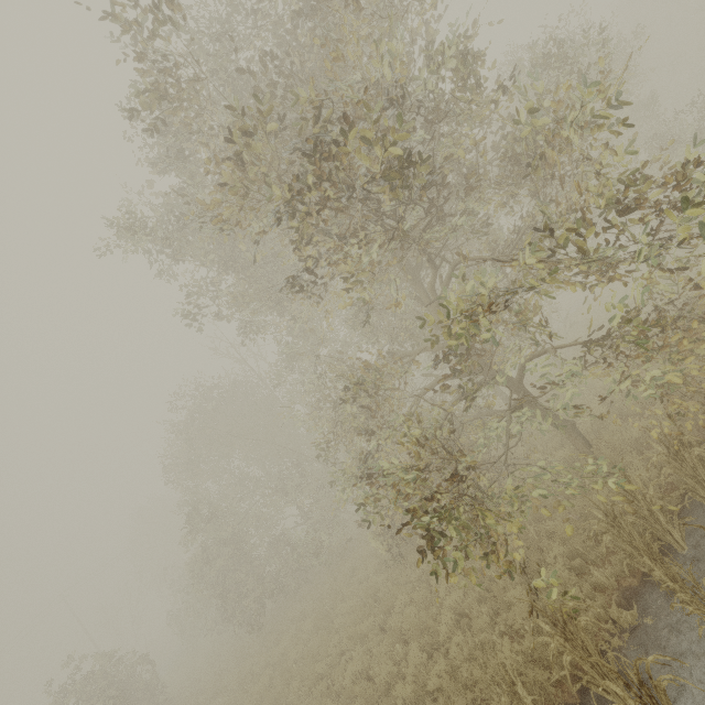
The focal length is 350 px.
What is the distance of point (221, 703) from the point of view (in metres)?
14.1

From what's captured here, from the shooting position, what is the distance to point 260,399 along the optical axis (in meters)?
19.3

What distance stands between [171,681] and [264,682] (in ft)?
61.2

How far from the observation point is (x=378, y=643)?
973cm

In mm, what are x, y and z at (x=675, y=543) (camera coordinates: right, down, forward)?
(5328, 3149, 5809)

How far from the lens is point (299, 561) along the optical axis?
17359 mm

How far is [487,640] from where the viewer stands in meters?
6.60

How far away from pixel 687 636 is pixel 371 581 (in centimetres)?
951

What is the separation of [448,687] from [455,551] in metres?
3.50

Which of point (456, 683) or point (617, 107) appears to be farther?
point (456, 683)

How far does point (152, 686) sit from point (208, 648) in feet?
18.7

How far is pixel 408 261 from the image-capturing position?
949 centimetres

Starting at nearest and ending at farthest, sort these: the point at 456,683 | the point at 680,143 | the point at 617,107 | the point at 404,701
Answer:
the point at 617,107, the point at 456,683, the point at 404,701, the point at 680,143

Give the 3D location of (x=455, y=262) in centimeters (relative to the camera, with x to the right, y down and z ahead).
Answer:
(212, -185, 726)

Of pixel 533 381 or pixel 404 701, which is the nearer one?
pixel 404 701

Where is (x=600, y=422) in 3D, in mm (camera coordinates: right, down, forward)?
(6981, 1966, 9906)

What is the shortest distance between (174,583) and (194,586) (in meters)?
14.8

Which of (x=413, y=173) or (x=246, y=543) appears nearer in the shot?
(x=413, y=173)

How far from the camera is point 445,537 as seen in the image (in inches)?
196

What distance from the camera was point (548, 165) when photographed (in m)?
5.88

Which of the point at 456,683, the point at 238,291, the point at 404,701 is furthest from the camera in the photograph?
the point at 238,291

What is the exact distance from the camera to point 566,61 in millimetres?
8297
